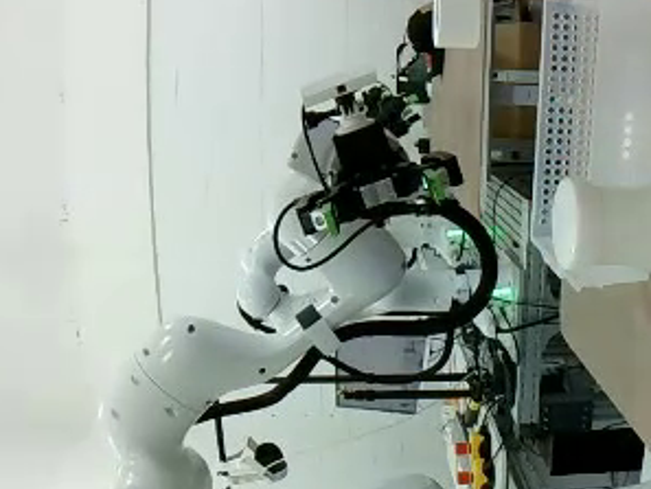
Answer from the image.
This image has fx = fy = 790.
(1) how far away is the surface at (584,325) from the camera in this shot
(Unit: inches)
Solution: about 36.6 in
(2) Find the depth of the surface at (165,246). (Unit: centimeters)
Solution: about 463.6 cm
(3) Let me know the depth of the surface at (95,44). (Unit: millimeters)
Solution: about 4261 mm
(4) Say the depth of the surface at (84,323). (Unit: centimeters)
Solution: about 468.5 cm
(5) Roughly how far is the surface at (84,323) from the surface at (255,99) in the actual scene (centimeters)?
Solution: about 167.4 cm
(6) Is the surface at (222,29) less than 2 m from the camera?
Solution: no
